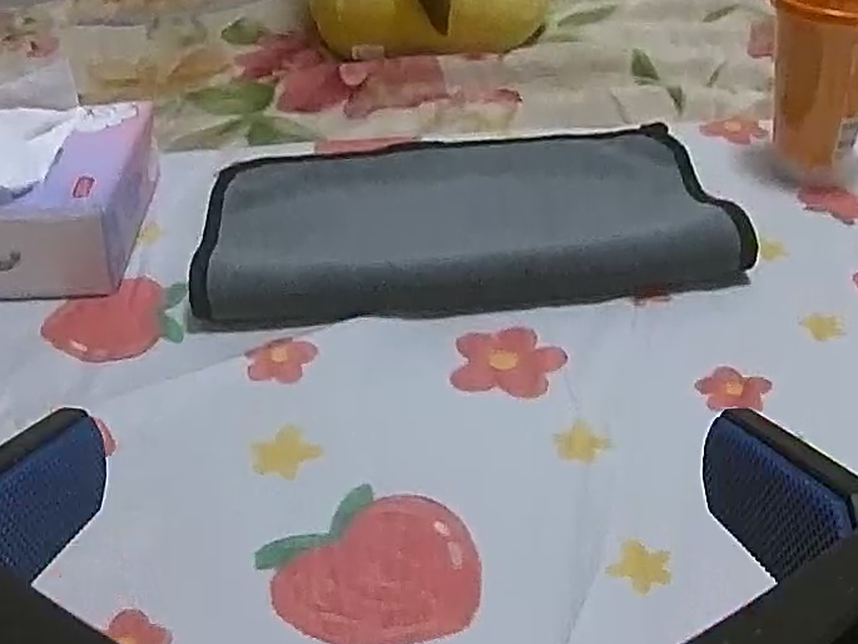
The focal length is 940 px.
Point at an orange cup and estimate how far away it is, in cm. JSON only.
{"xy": [829, 69], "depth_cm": 54.1}
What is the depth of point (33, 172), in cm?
49.4
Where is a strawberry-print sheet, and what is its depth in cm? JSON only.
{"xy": [529, 439], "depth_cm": 38.6}
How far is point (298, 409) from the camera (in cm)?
40.7
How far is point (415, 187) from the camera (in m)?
0.575
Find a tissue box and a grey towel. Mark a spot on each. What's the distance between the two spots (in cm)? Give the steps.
Tissue box: pixel (59, 201), depth ≈ 47.4 cm
Grey towel: pixel (466, 228), depth ≈ 51.7 cm
Gap across the image ≈ 21.9 cm
Depth gap = 51.7 - 47.4 = 4.3 cm
Distance = sqrt(gap across the image^2 + depth gap^2) = sqrt(21.9^2 + 4.3^2) = 22.3 cm
